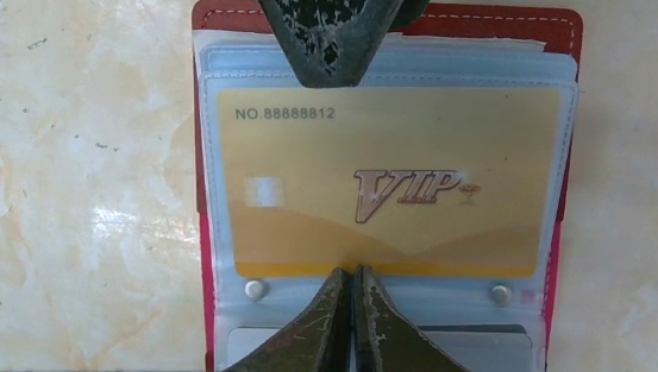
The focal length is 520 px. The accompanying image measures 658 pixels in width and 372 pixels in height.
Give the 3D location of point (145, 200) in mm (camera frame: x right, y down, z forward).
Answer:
(-53, 4, 153)

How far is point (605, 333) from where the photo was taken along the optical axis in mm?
149

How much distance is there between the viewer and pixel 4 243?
158mm

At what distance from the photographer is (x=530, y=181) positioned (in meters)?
0.132

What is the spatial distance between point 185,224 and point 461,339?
0.086 meters

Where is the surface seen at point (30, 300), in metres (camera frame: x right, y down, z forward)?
(-0.090, 0.035, 0.161)

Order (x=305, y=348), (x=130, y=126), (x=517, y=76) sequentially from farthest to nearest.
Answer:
(x=130, y=126), (x=517, y=76), (x=305, y=348)

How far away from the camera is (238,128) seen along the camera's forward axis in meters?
0.135

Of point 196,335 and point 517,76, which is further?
point 196,335

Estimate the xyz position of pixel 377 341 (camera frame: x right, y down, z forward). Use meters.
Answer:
(0.009, 0.028, 0.090)

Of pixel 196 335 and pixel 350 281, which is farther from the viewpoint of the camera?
pixel 196 335

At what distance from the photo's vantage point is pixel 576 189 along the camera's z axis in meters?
0.143

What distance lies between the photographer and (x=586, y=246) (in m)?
0.146

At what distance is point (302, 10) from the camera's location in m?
0.083

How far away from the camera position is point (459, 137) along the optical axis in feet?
0.429

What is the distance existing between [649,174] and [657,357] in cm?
5.8

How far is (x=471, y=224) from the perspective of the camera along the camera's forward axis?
0.447 feet

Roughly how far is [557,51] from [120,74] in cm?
12.0

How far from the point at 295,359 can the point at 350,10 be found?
5.5cm

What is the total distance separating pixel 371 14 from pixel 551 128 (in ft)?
0.239

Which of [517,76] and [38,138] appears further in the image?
[38,138]

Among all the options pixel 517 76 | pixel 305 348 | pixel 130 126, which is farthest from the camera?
pixel 130 126

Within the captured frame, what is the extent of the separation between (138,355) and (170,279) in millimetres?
28
